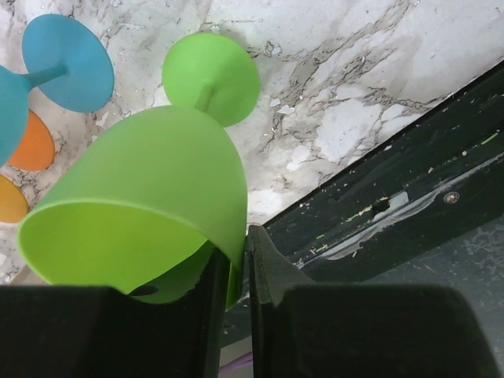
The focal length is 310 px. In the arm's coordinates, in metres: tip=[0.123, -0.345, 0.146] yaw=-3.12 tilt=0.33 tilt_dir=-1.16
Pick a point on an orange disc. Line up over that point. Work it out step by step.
Orange disc: pixel (34, 155)
Where the gripper would land: (264, 132)
Error right in the image ≈ -0.225 m
Error up in the image ≈ -0.033 m
Image right, in the arm's axes = (cos(yaw), sin(yaw)) = (cos(-3.12), sin(-3.12)) = (-1.000, -0.022)
Image up, in the arm's axes = (-sin(yaw), cos(yaw)) = (0.022, -1.000)
Move = error right * image right + error up * image up = -0.225 * (-1.000, -0.022) + (-0.033) * (0.022, -1.000) = (0.224, 0.038) m
Goal = tip + move = (0.123, -0.345) + (0.224, 0.038) = (0.347, -0.307) m
Length of the move = sqrt(0.224^2 + 0.038^2) = 0.227 m
Already lined up (within 0.02 m)? 0.227 >= 0.02, so no
